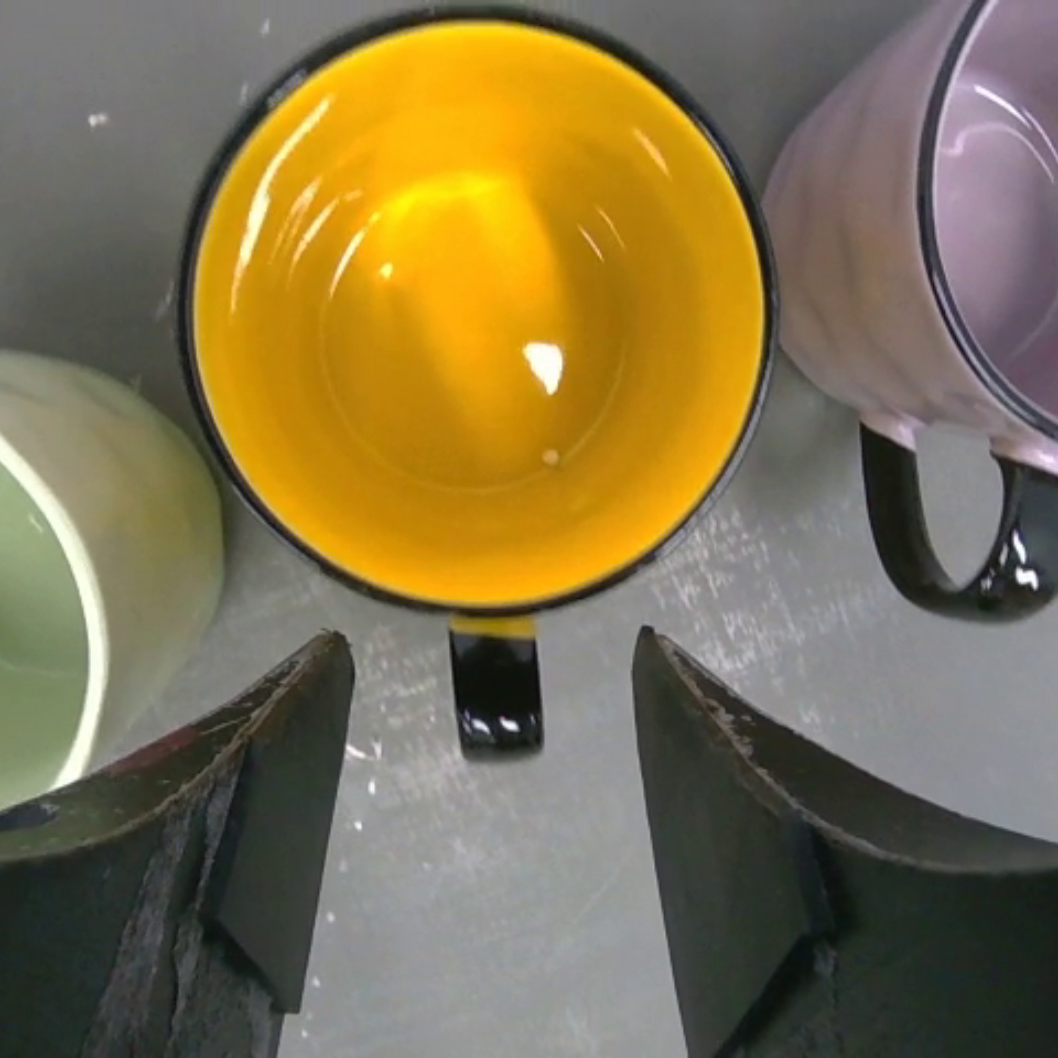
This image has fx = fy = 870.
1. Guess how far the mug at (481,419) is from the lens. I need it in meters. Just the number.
0.170
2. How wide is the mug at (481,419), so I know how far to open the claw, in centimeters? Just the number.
8.2
